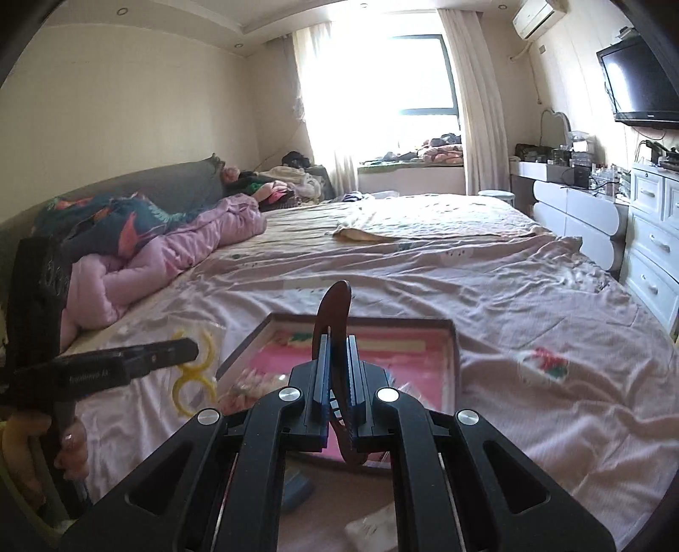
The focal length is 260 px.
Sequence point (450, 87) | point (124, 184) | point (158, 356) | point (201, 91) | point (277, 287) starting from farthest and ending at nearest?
1. point (450, 87)
2. point (201, 91)
3. point (124, 184)
4. point (277, 287)
5. point (158, 356)

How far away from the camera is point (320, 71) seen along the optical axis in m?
2.29

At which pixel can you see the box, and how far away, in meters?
[454, 352], 0.299 meters

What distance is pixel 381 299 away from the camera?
49.7 centimetres

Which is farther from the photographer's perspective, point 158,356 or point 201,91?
point 201,91

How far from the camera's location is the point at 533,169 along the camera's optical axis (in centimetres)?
159.9

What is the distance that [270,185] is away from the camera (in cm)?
206.6

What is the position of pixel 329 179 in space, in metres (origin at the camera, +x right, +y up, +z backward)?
(-0.079, 1.090, -2.723)

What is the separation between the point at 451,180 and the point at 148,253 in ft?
9.00

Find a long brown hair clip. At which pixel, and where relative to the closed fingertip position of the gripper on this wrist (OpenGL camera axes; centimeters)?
[333, 313], offset (-0.3, 2.0, 0.1)

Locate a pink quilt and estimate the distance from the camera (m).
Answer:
(170, 251), 0.838 m

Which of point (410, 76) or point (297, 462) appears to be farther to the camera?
point (410, 76)

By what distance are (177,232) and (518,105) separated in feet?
10.61

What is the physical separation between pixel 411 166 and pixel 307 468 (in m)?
2.88

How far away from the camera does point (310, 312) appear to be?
50.7 cm

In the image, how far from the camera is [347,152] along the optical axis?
261.8cm

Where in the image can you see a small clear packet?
(368, 527)

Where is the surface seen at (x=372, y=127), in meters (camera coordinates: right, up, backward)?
(0.433, 1.847, -2.769)

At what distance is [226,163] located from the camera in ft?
7.94

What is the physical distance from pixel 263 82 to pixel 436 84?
2.18 metres

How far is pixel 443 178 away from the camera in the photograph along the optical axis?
249.6 centimetres
